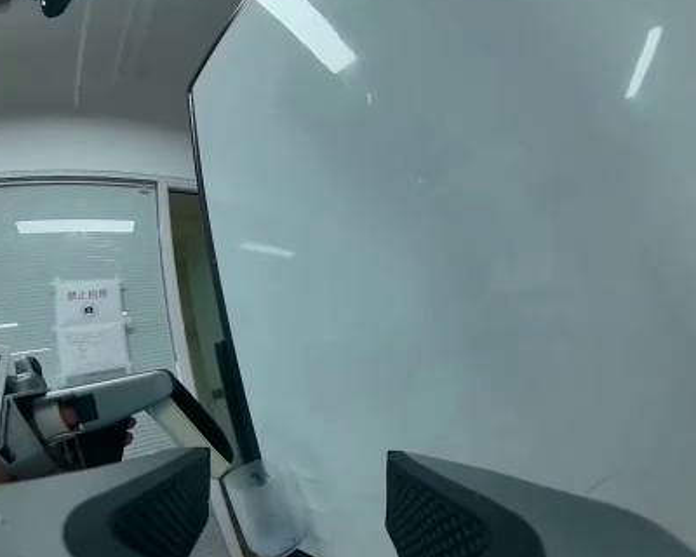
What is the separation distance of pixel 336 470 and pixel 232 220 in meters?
0.324

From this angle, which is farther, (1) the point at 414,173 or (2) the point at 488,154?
(1) the point at 414,173

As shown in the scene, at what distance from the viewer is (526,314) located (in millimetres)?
143

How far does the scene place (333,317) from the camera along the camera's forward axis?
0.226m

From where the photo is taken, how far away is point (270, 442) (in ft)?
0.891

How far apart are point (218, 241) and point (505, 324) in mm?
354

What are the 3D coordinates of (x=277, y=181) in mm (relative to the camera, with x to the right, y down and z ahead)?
(-73, -106, 277)

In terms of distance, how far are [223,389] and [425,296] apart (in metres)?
0.297

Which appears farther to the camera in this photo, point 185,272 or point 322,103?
point 185,272

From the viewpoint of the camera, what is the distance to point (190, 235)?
1.417 metres

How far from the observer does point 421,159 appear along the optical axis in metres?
0.185

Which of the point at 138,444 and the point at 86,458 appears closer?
the point at 86,458

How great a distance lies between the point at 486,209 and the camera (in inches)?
6.31

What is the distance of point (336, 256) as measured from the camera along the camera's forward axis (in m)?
0.226

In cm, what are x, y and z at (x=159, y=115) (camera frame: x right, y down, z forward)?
(-130.9, -128.7, 155.3)

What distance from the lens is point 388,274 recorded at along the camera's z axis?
0.647 feet

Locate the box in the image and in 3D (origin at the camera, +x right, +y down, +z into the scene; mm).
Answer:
(267, 512), at (-74, 238, 194)

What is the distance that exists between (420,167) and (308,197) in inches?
4.21
